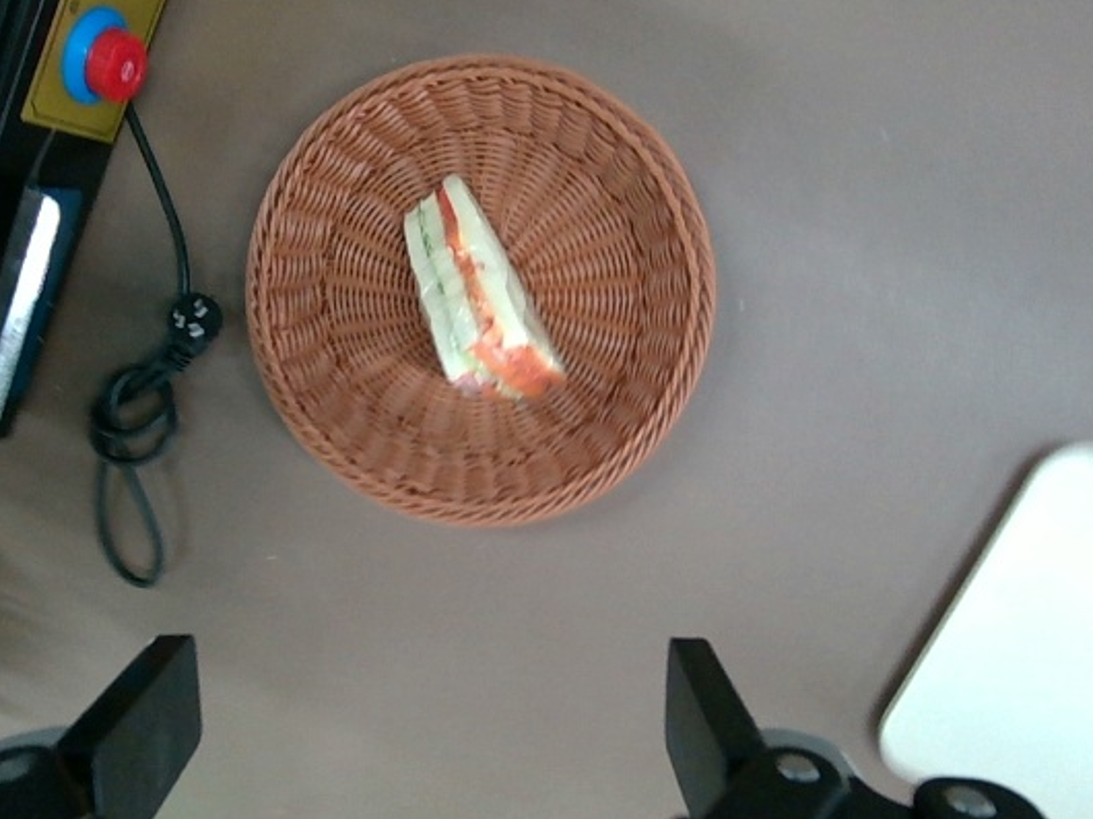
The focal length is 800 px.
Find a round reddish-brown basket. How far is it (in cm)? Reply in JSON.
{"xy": [627, 240], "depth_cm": 52.4}
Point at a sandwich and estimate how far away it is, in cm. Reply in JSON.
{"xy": [477, 291], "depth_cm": 44.8}
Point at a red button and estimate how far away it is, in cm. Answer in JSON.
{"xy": [100, 56], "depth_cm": 46.1}
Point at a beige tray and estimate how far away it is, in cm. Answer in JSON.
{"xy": [1052, 650], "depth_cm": 56.1}
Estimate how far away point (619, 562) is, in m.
0.576
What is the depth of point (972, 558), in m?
0.558
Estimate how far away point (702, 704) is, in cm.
12.0
